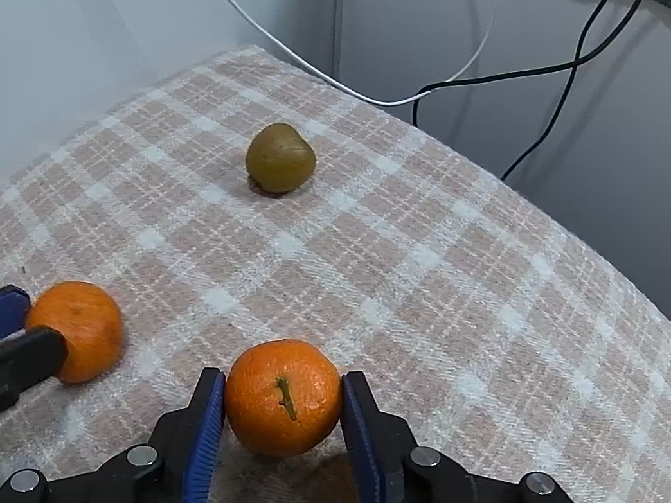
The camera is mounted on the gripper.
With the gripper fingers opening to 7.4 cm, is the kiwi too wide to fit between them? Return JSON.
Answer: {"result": false}
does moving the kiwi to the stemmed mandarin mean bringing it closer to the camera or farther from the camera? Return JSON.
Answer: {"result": "closer"}
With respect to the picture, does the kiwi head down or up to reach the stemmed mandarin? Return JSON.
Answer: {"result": "down"}
